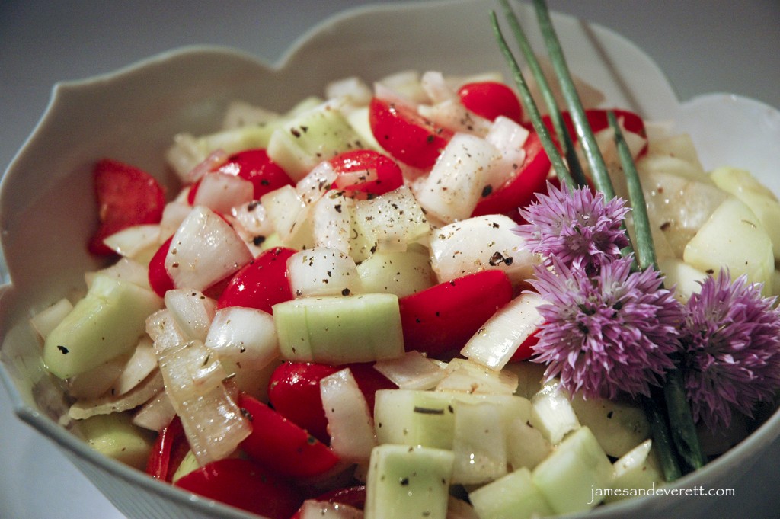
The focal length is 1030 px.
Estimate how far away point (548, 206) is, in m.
0.211
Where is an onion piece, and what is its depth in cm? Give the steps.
Location: (203, 401)
Edge pixels: (179, 347), (227, 454)
Apparent size = sqrt((227 - 179)^2 + (454 - 347)^2) = 117 px
Physical size: about 2.3 cm
Depth = focal length * physical size / apparent size = 1030 * 2.3 / 117 = 20.2 cm
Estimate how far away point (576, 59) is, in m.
0.310
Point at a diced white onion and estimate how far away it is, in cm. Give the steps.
Location: (481, 249)
Edge pixels: (430, 247), (538, 256)
Apparent size = sqrt((538 - 430)^2 + (256 - 247)^2) = 108 px
Physical size: about 2.3 cm
Depth = focal length * physical size / apparent size = 1030 * 2.3 / 108 = 21.9 cm
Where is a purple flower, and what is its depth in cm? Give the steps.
Location: (607, 328)
Edge pixels: (530, 282), (672, 354)
Apparent size = sqrt((672 - 530)^2 + (354 - 282)^2) = 159 px
Physical size: about 3.1 cm
Depth = focal length * physical size / apparent size = 1030 * 3.1 / 159 = 20.1 cm
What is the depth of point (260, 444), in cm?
20.2
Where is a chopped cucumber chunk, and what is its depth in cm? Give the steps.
Location: (340, 328)
Edge pixels: (276, 329), (399, 328)
Apparent size = sqrt((399 - 276)^2 + (329 - 328)^2) = 123 px
Physical size: about 2.5 cm
Depth = focal length * physical size / apparent size = 1030 * 2.5 / 123 = 20.9 cm
